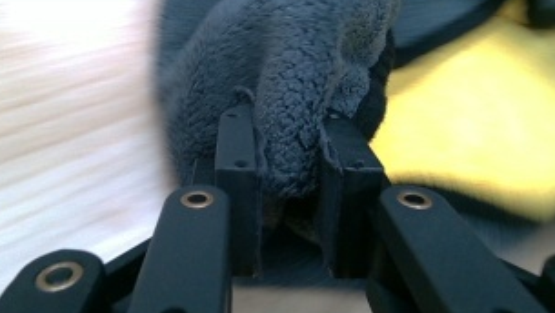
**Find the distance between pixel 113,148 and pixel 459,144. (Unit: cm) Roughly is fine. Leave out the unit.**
13

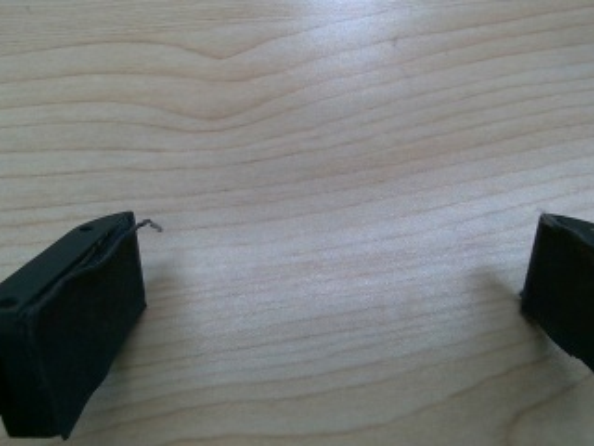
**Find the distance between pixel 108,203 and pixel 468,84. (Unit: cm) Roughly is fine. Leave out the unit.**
11

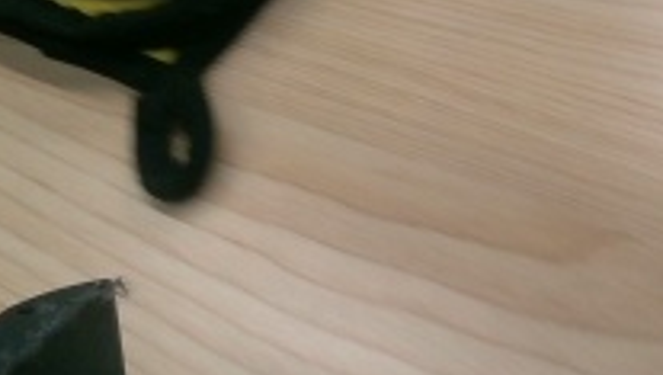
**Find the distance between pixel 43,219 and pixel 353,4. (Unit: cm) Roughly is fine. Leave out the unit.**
11

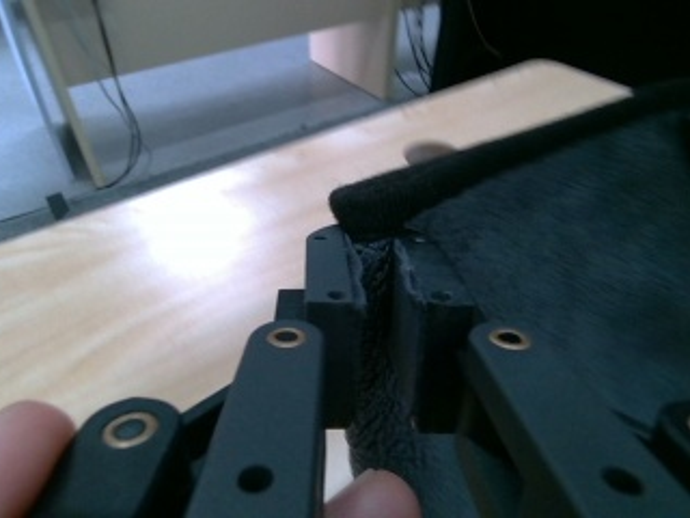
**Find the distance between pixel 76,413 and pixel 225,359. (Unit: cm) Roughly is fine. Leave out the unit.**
7

